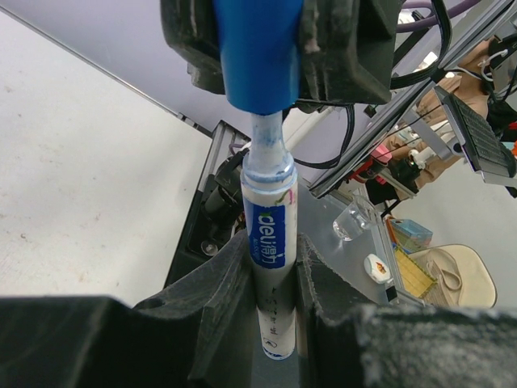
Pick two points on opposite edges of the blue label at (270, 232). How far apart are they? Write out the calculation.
True size ≈ 1.0 cm
Edges: (249, 234), (285, 232)
Apparent size = √((285 − 249)² + (234 − 232)²) = 36 px
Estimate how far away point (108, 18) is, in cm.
69.1
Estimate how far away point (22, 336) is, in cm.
3.2
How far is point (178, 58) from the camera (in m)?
0.743
